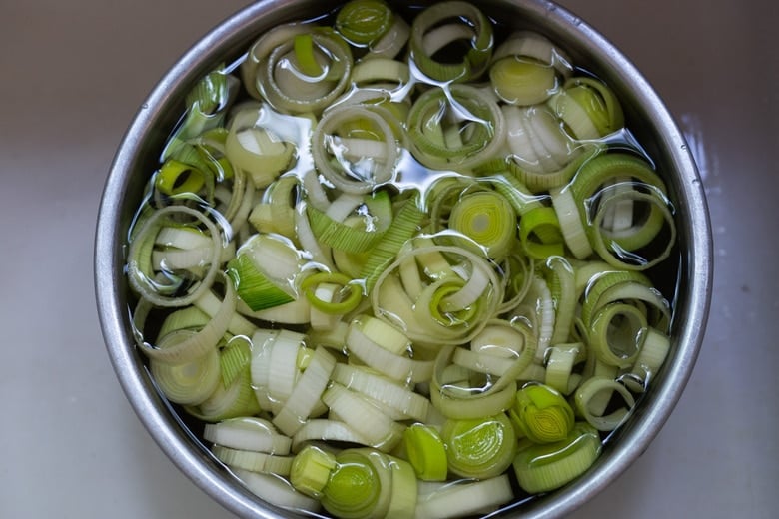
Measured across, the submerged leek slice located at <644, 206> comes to 43 mm.
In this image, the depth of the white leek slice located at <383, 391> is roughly 438 mm.
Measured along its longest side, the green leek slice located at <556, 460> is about 31 mm.
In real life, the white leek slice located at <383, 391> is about 35 mm long.
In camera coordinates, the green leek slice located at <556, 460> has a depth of 430 mm.
